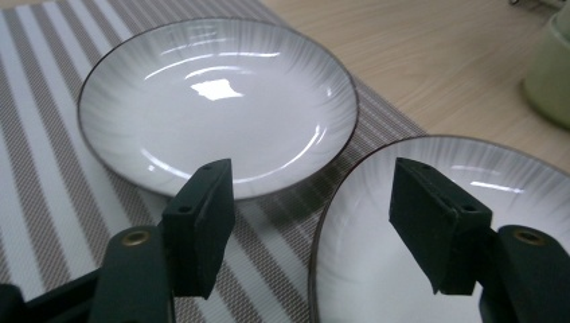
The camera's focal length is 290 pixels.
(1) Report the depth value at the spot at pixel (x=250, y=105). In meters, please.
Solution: 0.236m, roughly.
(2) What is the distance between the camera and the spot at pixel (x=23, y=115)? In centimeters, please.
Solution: Maybe 20.9cm.
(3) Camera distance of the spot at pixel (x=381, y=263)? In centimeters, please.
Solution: It's 15.7cm away.
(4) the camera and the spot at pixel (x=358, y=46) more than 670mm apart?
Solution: no
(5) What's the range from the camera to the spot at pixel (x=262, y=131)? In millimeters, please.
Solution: Its depth is about 222mm.
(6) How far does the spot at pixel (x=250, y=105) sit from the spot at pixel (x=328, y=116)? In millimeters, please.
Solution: approx 64mm
